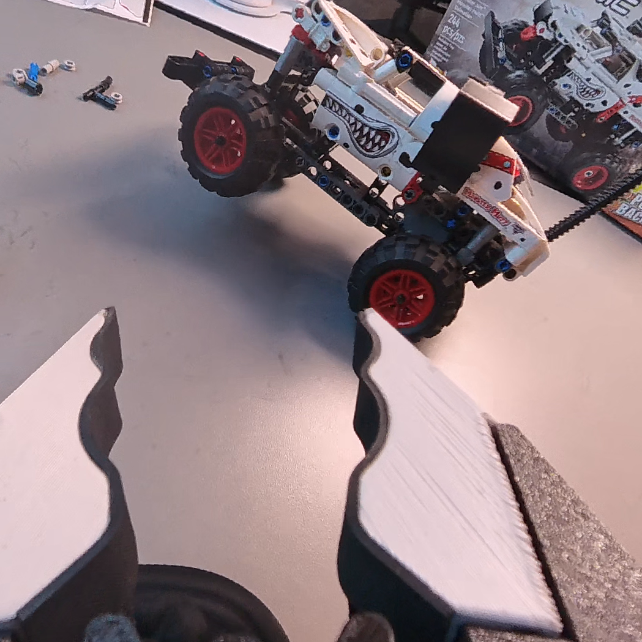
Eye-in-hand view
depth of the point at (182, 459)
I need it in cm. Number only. 18.8
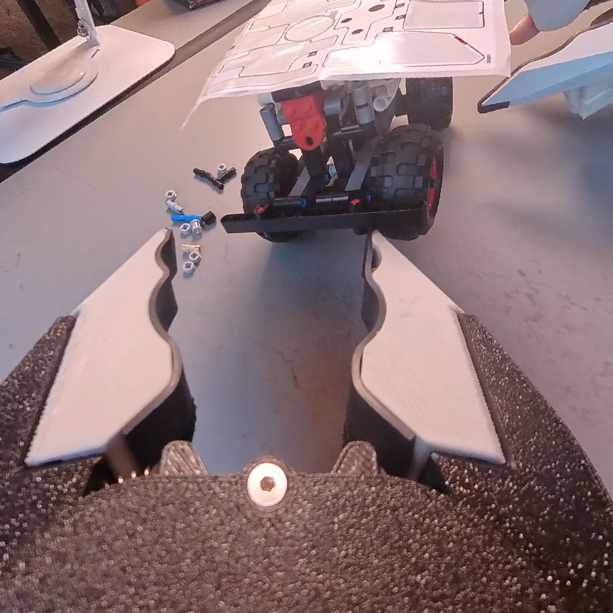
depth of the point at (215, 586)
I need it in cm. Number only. 4.6
